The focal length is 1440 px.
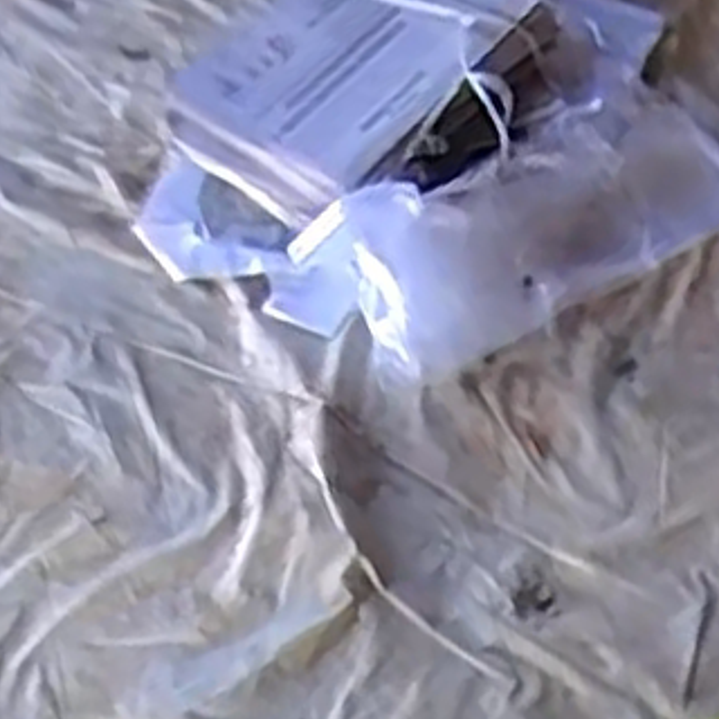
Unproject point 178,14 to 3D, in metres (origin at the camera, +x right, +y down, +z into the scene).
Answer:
(-0.225, -0.430, 1.889)

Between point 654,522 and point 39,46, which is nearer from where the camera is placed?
point 654,522

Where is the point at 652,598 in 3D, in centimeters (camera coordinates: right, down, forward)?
(28.6, 23.2, 137.3)

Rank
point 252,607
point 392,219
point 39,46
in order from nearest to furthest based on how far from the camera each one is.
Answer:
point 252,607 < point 392,219 < point 39,46

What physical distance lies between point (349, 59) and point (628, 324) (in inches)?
18.06

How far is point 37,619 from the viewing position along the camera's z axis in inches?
54.78

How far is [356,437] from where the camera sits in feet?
4.937

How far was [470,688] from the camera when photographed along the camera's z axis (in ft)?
4.356

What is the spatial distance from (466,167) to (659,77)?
11.45 inches

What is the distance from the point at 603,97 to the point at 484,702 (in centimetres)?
75.0

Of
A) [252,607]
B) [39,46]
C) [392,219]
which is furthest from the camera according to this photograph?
[39,46]

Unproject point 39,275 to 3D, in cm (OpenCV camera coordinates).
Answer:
(-35.6, -9.1, 165.6)

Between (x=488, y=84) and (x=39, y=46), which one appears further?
(x=39, y=46)

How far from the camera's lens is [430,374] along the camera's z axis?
153.1cm

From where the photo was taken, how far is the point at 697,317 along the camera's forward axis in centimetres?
155.9

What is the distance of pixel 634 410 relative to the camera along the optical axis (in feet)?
4.940

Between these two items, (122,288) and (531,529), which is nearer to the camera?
(531,529)

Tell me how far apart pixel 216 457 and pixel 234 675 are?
252mm

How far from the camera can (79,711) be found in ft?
4.360

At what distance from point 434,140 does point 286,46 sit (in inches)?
9.56

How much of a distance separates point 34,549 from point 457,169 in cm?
60.9

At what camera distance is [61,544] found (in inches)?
56.93

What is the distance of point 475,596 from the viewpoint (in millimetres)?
1393
